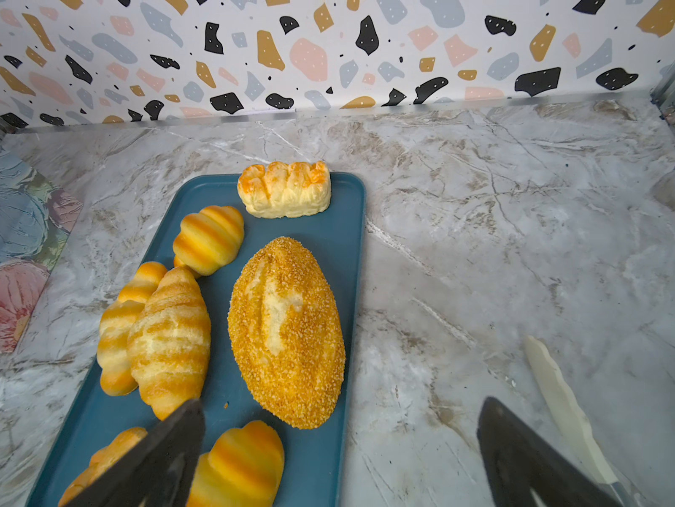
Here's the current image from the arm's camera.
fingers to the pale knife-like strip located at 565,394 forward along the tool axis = 7.7 cm
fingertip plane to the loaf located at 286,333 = 11.6 cm
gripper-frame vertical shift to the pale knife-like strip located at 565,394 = Down: 8.6 cm
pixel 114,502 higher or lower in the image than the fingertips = Lower
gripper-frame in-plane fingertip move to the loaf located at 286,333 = Left: 4.6 cm, then down: 7.0 cm
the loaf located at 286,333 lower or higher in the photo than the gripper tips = Higher
